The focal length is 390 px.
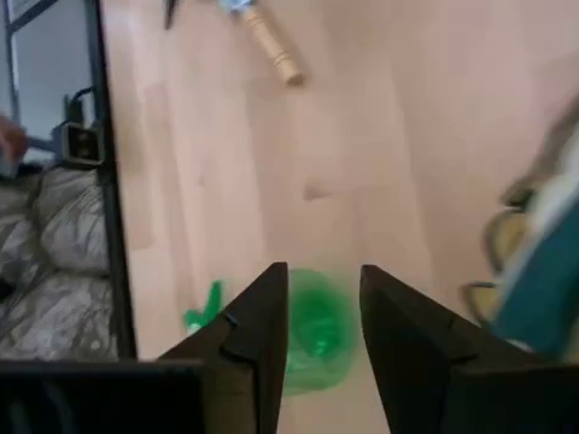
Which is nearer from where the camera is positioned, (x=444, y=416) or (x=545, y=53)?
(x=444, y=416)

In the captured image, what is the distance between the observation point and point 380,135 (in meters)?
0.316

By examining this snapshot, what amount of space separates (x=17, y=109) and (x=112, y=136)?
6.777ft

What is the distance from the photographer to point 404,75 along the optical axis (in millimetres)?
309

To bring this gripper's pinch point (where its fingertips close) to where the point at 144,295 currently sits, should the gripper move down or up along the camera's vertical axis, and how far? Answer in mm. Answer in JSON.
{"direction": "down", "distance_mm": 69}

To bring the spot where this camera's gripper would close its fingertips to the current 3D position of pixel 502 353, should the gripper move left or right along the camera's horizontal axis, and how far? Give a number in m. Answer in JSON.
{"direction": "right", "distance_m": 0.022}

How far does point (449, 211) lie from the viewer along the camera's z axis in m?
0.290

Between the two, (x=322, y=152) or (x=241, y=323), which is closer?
(x=241, y=323)

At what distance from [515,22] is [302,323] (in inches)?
11.17

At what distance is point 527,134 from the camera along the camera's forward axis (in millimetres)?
269

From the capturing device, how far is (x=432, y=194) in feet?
0.971

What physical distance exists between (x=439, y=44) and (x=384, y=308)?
27.9 cm

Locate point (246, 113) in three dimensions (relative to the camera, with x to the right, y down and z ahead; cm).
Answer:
(-4.1, -10.0, 37.7)

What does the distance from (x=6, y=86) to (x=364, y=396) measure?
8.349 ft

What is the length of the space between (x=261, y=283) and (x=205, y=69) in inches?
14.37

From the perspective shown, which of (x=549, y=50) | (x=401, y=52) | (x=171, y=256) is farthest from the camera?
(x=171, y=256)

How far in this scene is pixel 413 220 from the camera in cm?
30.2

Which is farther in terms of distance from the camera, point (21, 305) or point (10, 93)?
point (10, 93)

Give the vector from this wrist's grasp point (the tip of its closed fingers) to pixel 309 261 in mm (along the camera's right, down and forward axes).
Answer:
(7, 20, 232)

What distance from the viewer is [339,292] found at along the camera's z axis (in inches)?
12.86

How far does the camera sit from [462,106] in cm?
28.9

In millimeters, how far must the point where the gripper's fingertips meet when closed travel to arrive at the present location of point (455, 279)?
211

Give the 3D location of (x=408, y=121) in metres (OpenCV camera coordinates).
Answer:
(0.094, -0.076, 0.307)

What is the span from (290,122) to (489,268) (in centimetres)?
20.3

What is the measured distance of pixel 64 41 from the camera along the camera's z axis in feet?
6.194

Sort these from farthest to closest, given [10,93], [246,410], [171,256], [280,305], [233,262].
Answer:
[10,93]
[171,256]
[233,262]
[280,305]
[246,410]

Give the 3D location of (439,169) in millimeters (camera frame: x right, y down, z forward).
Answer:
(114, -36, 295)
